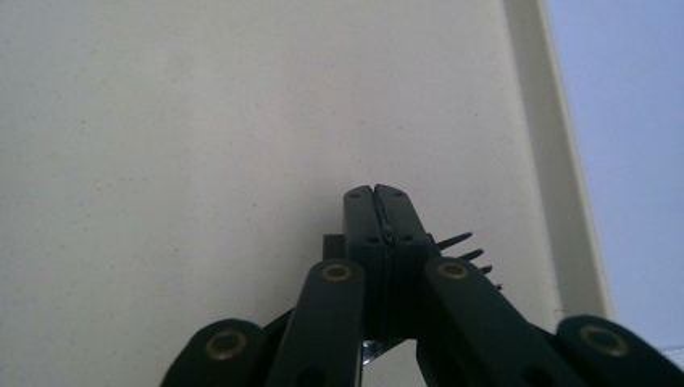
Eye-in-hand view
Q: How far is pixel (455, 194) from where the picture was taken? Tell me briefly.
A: In camera coordinates, pixel (455, 194) has a depth of 126 mm.
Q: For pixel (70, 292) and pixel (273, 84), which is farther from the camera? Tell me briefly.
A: Of the pair pixel (70, 292) and pixel (273, 84), the one farther out is pixel (273, 84).
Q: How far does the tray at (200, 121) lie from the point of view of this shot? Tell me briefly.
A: Along the camera's viewing axis, the tray at (200, 121) is 117 mm out.
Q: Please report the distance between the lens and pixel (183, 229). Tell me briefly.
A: From the viewpoint of this photo, pixel (183, 229) is 109 mm away.
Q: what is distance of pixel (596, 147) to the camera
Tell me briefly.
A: Relative to the camera, pixel (596, 147) sits at a depth of 147 mm.
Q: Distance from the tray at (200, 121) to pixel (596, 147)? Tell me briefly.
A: A straight line from pixel (596, 147) to the tray at (200, 121) would be 158 mm long.
